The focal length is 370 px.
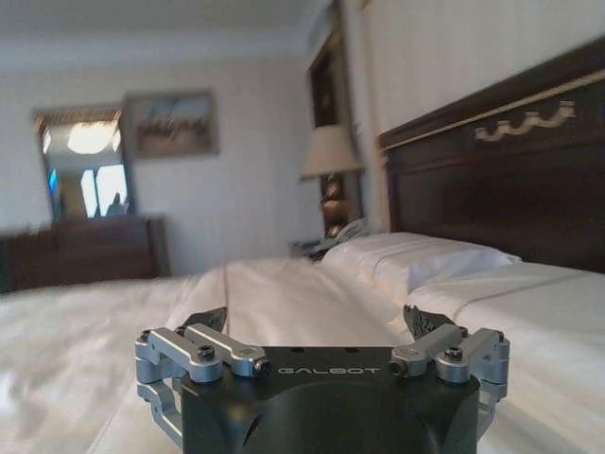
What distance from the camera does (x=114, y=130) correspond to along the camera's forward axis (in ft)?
10.925

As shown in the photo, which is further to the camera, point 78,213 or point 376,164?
point 78,213

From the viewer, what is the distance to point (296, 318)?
707 mm

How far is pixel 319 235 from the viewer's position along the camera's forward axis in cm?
375.7

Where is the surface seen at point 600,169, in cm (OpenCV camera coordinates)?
(68.2, -13.4, 82.4)

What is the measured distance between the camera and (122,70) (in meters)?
3.322

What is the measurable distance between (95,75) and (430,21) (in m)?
3.008

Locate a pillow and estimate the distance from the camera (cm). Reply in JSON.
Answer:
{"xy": [416, 256], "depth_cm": 121.3}

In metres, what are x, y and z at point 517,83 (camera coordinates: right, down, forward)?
(0.616, -0.409, 1.029)

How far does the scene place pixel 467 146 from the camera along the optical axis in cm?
128.1

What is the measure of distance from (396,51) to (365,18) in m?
0.484

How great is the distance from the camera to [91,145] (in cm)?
330.4

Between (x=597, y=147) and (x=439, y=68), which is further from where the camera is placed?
(x=439, y=68)

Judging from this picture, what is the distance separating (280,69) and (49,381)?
3413mm

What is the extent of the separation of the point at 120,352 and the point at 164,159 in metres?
2.923

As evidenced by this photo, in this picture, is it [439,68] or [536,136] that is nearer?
[536,136]

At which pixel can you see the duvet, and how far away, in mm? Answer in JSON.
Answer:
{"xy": [77, 359], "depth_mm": 797}

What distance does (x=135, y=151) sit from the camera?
3.391m

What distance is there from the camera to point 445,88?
1430 mm
